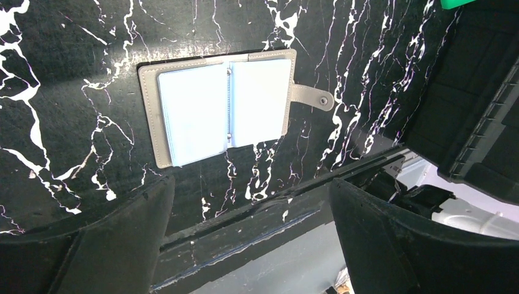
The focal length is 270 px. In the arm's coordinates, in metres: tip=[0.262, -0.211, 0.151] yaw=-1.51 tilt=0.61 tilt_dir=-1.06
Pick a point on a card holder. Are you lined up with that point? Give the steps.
Card holder: at (302, 94)
Spot straight below the gripper: (178, 101)
Gap right in the image ≈ 0.145 m
Gap up in the image ≈ -0.027 m (as if seen from straight overhead; perspective puts the point's pixel above the landing spot)
Image right, in the arm's axes = (cos(yaw), sin(yaw)) = (cos(-1.51), sin(-1.51)) = (0.061, -0.998)
Image up, in the arm's axes = (-sin(yaw), cos(yaw)) = (0.998, 0.061)
Move = gap right × image right + gap up × image up = 0.145 × (0.061, -0.998) + (-0.027) × (0.998, 0.061) = (-0.018, -0.146) m
Goal = tip + move = (0.262, -0.211) + (-0.018, -0.146) = (0.244, -0.357) m
Distance to move = √((-0.018)² + (-0.146)²) = 0.147 m
Lined up (within 0.02 m)? 0.147 ≥ 0.02, so no
